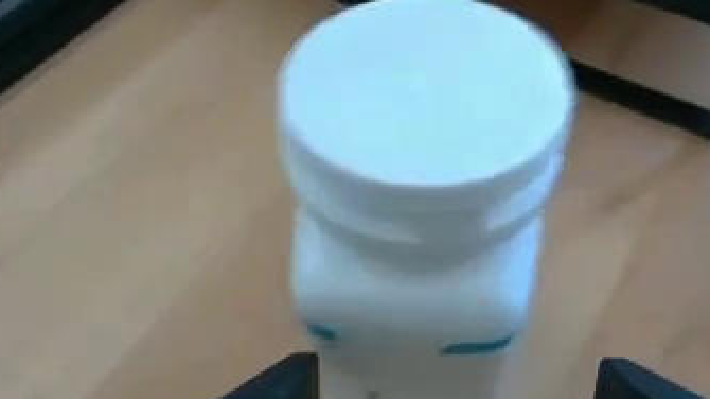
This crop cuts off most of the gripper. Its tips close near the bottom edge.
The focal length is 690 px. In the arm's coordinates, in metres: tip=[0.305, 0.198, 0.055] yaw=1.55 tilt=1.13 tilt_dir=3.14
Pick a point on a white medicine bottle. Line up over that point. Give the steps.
White medicine bottle: at (424, 219)
Where the gripper would land: (460, 388)
Gap right in the image ≈ -0.005 m
Gap up in the image ≈ 0.000 m
Image right, in the arm's axes = (cos(yaw), sin(yaw)) = (cos(1.55), sin(1.55)) = (0.021, 1.000)
Image up, in the arm's axes = (-sin(yaw), cos(yaw)) = (-1.000, 0.021)
Move = gap right × image right + gap up × image up = -0.005 × (0.021, 1.000) + 0.000 × (-1.000, 0.021) = (0.000, -0.005) m
New position = tip + move = (0.305, 0.198) + (0.000, -0.005) = (0.305, 0.193) m
Distance to move = √(0.000² + (-0.005)²) = 0.005 m
Already lined up (within 0.02 m)? 0.005 < 0.02, so yes
